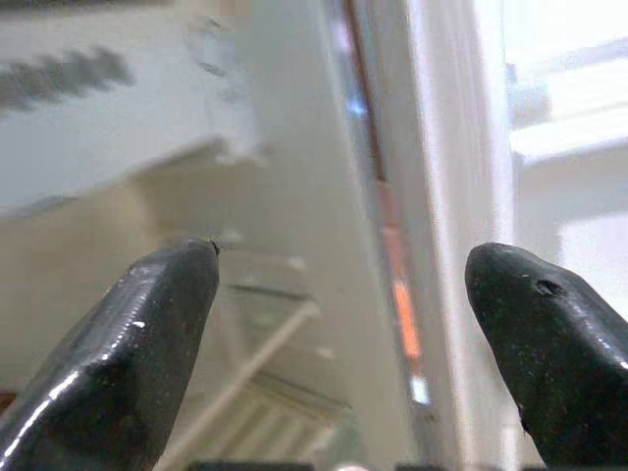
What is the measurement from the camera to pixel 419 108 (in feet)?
0.86

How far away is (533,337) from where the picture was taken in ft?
0.24

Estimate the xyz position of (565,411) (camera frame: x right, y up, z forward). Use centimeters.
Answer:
(4.2, -3.0, 6.7)

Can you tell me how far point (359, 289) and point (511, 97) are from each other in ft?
0.74

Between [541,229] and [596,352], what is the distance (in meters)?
0.29

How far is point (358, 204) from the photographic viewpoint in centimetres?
34.2

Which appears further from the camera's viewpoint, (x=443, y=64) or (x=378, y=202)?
(x=378, y=202)

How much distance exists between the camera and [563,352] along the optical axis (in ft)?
0.22

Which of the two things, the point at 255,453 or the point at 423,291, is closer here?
the point at 423,291

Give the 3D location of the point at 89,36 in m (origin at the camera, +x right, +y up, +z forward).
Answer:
(-0.136, 0.118, 0.234)

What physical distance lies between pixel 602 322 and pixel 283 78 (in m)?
0.29

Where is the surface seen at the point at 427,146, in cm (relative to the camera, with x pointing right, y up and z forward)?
(7.4, 6.0, 26.7)

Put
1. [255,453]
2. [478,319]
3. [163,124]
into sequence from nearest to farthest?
1. [478,319]
2. [163,124]
3. [255,453]

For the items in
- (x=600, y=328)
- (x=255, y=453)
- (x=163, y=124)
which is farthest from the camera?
(x=255, y=453)

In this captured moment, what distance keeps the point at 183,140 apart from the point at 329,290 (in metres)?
0.21

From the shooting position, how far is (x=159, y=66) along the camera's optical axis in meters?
0.27

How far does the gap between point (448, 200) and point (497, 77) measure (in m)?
0.08

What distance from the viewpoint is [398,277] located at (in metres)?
0.36

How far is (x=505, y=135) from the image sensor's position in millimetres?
213

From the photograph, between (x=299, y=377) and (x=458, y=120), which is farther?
(x=299, y=377)

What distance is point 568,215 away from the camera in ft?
1.00

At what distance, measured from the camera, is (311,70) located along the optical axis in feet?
0.97

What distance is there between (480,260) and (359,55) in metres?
0.22
